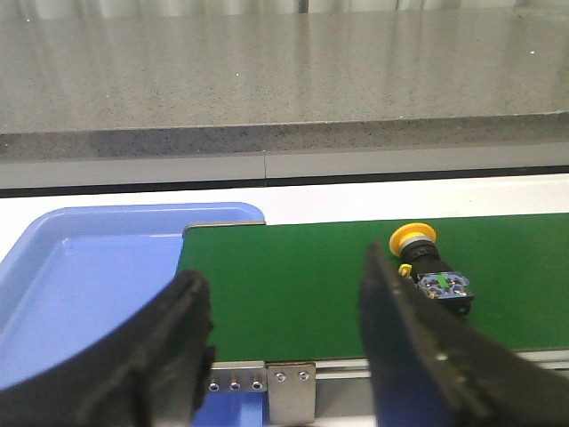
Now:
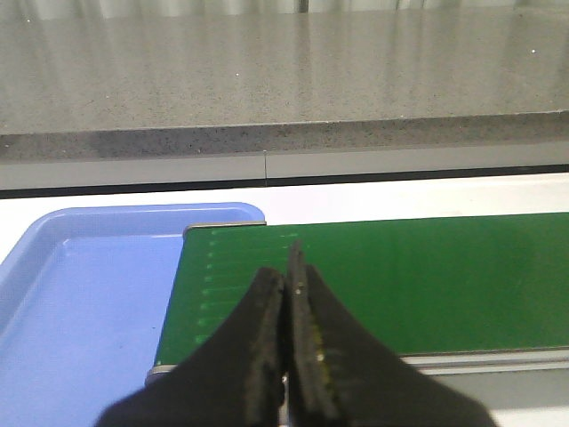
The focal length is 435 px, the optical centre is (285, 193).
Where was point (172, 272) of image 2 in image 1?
[171, 272]
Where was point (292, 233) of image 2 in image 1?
[292, 233]
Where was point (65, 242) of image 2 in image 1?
[64, 241]
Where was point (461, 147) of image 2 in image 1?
[461, 147]
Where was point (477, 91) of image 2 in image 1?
[477, 92]
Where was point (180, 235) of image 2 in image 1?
[179, 234]
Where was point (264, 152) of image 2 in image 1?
[263, 152]
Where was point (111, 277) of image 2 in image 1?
[110, 276]
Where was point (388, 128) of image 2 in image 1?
[388, 129]
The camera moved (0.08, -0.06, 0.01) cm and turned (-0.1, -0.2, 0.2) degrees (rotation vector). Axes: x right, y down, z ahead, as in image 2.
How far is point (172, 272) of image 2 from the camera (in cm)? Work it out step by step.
Same point in image 1: (171, 272)
Lens distortion: small
Without the rotation = (171, 272) rotated by (0.1, 0.2, -0.2) degrees = (173, 272)
Parallax in x = 173 − 172 = 1 px, too small to triangulate
Depth ≈ 46.3 cm
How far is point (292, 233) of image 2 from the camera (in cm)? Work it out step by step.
Same point in image 1: (292, 233)
Lens distortion: small
Without the rotation = (292, 233) rotated by (0.1, 0.2, -0.2) degrees = (294, 232)
Parallax in x = 294 − 292 = 2 px, too small to triangulate
Depth ≈ 40.9 cm
